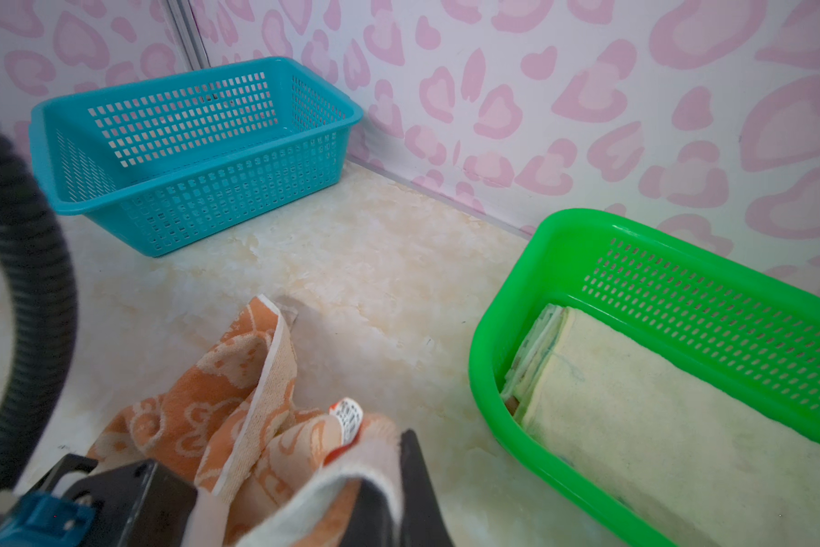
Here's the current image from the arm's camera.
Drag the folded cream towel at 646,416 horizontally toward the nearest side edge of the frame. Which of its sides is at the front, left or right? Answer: Right.
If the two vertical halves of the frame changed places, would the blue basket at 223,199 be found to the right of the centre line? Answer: Yes.
